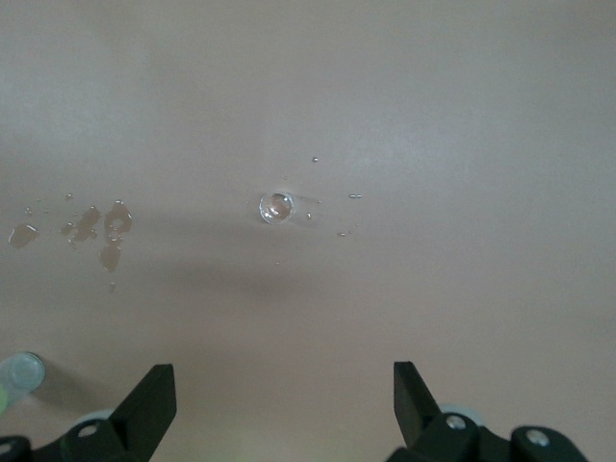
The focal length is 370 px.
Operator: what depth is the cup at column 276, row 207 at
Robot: 62.5 cm
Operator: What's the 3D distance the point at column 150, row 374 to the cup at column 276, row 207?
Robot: 46.3 cm
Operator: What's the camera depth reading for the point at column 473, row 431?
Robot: 10.1 cm
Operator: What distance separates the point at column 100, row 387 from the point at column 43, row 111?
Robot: 49.5 cm
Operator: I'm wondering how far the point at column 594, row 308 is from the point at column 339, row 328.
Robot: 44.0 cm
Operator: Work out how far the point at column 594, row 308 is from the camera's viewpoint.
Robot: 63.4 cm
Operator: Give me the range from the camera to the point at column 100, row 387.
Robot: 67.9 cm
